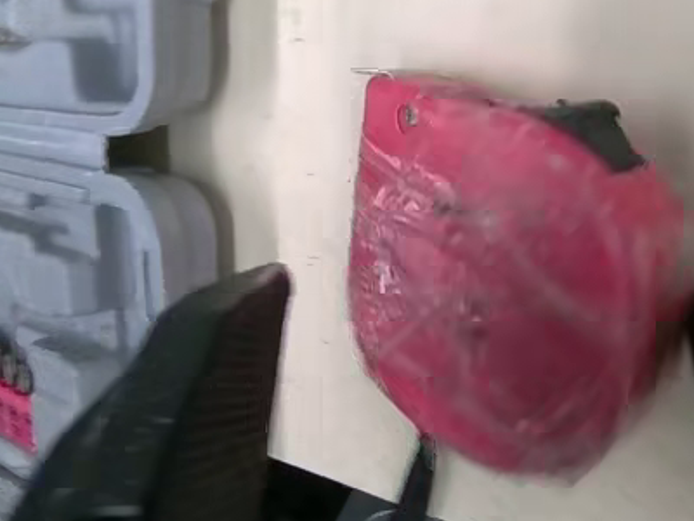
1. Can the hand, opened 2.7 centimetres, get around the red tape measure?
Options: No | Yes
No
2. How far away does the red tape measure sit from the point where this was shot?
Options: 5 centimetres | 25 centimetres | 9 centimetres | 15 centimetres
9 centimetres
